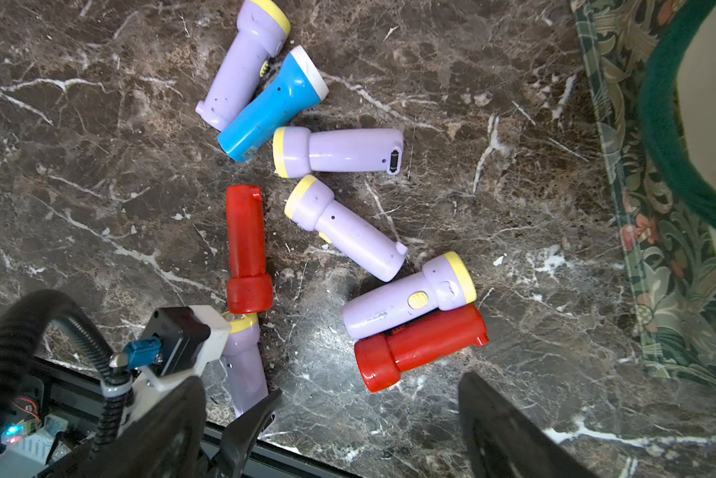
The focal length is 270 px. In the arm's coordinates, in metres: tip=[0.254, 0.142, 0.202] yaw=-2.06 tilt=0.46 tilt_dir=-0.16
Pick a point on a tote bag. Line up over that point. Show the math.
Tote bag: pixel (616, 178)
Where the gripper would land: (360, 282)
Error right in the picture ≈ 0.230 m
Error up in the picture ≈ 0.098 m
Picture right, in the arm's axes = (cos(yaw), sin(yaw)) = (cos(-2.06), sin(-2.06)) = (-0.470, -0.883)
Picture up, in the arm's axes = (-sin(yaw), cos(yaw)) = (0.883, -0.470)
Move = error right × picture right + error up × picture up = 0.230 × (-0.470, -0.883) + 0.098 × (0.883, -0.470) = (-0.022, -0.249) m
Goal = tip + move = (0.254, 0.142) + (-0.022, -0.249) = (0.232, -0.107) m
Distance to move = √((-0.022)² + (-0.249)²) = 0.250 m
Lined up already (within 0.02 m)? 0.250 ≥ 0.02, so no
